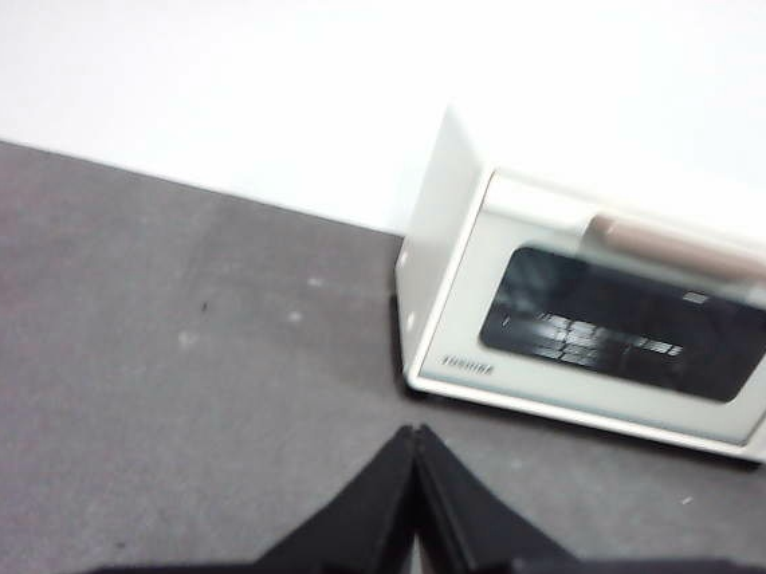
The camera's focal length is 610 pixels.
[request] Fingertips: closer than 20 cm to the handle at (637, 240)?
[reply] nope
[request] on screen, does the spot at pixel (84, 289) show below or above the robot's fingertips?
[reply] above
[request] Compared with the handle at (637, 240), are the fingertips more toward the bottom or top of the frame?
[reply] bottom
